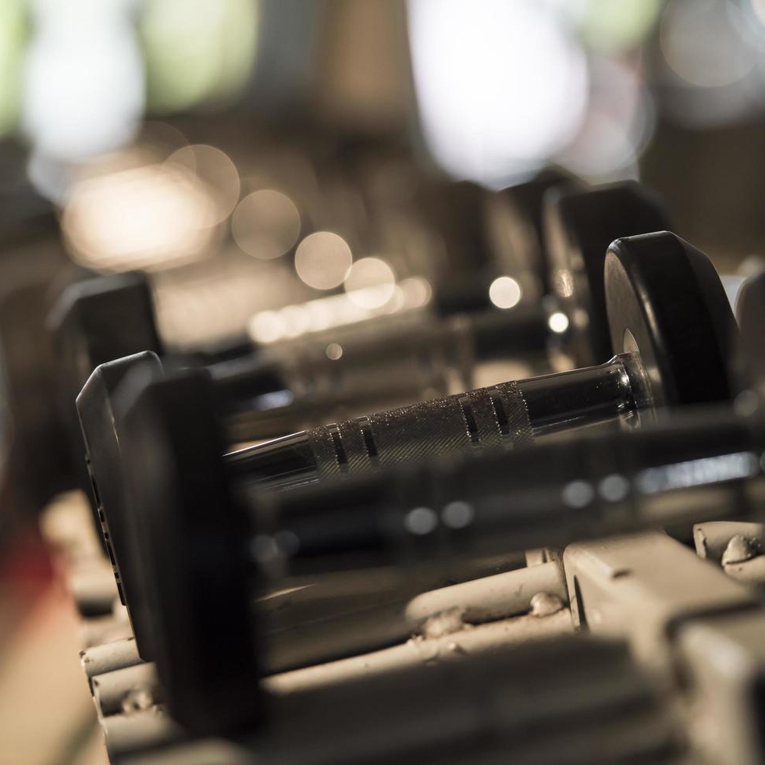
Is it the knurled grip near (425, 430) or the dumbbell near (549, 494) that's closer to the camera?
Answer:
The dumbbell.
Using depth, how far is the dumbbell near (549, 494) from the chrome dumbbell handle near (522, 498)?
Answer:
7 mm.
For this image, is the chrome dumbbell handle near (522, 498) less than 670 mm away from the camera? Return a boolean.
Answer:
True
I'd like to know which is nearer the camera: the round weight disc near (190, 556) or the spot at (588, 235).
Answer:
The round weight disc near (190, 556).
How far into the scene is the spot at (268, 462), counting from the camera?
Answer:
485 mm.
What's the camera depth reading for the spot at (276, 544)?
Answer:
407 mm.
